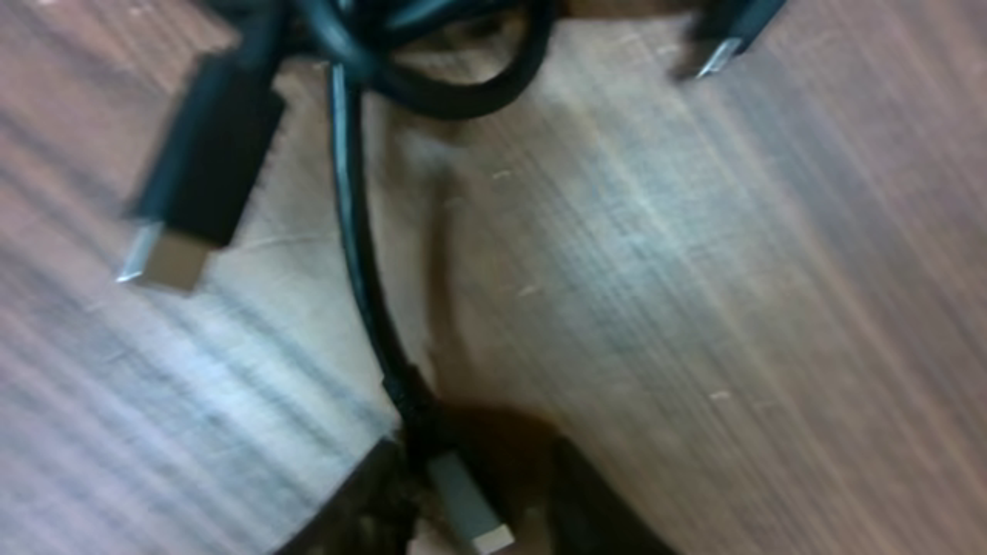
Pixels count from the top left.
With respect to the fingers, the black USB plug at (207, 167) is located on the left.
